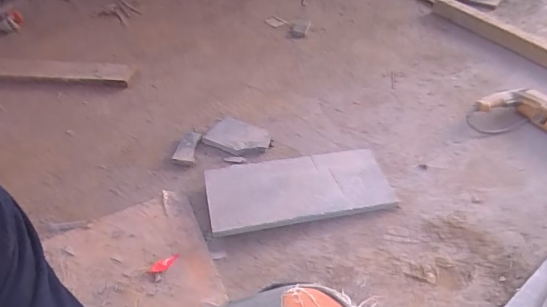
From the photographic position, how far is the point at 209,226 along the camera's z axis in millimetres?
928

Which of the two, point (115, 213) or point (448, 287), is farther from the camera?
point (115, 213)

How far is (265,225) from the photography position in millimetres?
919

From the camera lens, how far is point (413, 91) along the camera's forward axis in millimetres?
1345

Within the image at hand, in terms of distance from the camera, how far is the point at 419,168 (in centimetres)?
110.1

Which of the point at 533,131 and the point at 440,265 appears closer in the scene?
the point at 440,265

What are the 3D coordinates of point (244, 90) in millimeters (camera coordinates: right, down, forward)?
(-98, -214, 1382)

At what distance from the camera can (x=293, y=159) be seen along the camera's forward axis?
3.537 feet

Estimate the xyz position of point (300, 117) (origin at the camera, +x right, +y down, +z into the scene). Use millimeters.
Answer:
(83, -113, 1258)

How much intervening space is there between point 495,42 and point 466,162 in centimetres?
59.3

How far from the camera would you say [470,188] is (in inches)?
40.87

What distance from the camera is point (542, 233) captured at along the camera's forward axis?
93.9 centimetres

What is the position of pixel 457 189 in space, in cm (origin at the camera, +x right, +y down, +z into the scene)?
(46.8, 9.3, 103.3)

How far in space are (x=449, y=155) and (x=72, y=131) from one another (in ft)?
3.590

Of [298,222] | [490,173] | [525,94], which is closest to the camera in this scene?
[298,222]

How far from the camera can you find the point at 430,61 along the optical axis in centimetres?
143.2

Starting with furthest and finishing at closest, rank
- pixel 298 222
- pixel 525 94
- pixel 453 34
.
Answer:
1. pixel 453 34
2. pixel 525 94
3. pixel 298 222

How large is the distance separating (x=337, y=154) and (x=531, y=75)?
720 mm

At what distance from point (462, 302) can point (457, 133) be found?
1.766ft

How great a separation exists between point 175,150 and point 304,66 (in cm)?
58.0

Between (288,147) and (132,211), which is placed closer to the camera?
(132,211)

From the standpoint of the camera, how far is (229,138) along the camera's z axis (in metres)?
1.156

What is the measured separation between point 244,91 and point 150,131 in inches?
13.61
